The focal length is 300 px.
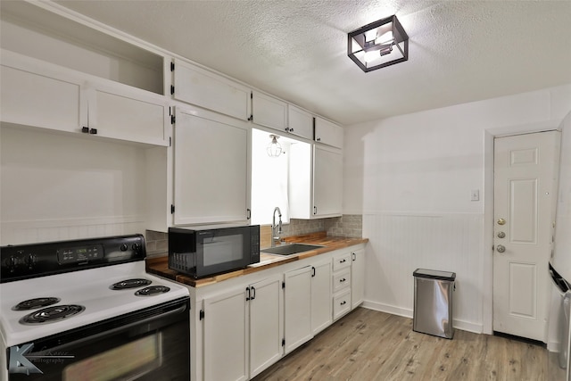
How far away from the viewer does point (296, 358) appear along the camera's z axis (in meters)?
2.58

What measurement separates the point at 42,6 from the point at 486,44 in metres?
2.61

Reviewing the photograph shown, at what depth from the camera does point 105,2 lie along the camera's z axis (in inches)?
60.9

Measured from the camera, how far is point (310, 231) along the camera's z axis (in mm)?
3902

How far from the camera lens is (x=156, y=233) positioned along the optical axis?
2258mm

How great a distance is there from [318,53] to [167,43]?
1.00 m

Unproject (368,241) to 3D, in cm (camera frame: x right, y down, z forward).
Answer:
(107, 65, 380)

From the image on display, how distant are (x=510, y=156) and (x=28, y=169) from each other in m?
3.95

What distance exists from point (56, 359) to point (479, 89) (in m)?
3.57

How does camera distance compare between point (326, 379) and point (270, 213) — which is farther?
point (270, 213)

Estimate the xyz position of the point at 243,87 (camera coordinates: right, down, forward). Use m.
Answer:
(-0.36, -0.87, 2.53)

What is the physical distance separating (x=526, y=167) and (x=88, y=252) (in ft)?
12.4

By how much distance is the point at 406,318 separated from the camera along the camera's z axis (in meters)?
3.45

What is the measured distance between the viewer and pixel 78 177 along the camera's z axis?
1.88 m

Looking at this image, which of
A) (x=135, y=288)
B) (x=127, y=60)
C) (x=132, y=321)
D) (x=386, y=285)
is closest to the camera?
(x=132, y=321)

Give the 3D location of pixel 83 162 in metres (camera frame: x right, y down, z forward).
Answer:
(-1.30, -0.18, 1.91)

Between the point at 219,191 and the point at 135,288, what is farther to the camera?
the point at 219,191

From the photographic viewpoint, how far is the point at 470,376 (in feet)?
7.64

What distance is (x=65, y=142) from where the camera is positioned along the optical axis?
1.83 meters

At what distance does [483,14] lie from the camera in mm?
1639

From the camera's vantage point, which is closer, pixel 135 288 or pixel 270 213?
pixel 135 288

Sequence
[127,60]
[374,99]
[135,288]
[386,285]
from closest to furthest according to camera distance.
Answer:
[135,288] → [127,60] → [374,99] → [386,285]

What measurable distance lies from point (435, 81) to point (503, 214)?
157 cm
